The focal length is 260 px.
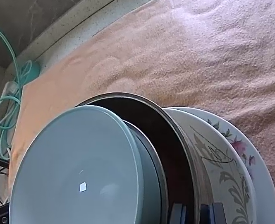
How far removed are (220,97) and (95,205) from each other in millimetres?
156

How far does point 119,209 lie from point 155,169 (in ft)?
0.109

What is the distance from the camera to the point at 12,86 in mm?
619

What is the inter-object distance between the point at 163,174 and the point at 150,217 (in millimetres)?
23

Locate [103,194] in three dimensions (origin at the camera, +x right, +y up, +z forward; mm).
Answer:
(-20, -46, 139)

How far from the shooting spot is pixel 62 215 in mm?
148

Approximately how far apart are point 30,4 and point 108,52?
34.2cm

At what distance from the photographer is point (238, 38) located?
0.250m

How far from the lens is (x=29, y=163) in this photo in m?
0.164

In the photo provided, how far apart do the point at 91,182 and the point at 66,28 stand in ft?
1.876

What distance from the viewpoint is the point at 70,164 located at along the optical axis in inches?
6.15

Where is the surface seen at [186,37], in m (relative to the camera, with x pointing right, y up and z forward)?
(0.056, 0.091, 0.297)

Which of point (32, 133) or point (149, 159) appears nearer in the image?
point (149, 159)

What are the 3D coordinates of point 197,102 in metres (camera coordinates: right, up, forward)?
(0.059, 0.009, 0.249)

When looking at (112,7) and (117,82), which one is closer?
(117,82)

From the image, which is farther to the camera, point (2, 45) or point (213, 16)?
point (2, 45)

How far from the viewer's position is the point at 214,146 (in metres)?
0.169

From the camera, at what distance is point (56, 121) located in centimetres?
15.8

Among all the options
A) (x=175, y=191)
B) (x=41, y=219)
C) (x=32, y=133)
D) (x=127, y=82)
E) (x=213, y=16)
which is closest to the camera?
(x=175, y=191)

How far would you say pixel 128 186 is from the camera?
0.423 feet

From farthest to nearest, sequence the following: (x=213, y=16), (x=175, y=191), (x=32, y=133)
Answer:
(x=32, y=133) > (x=213, y=16) > (x=175, y=191)

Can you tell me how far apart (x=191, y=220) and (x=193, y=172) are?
2.2 centimetres

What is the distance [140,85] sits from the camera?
1.021 feet
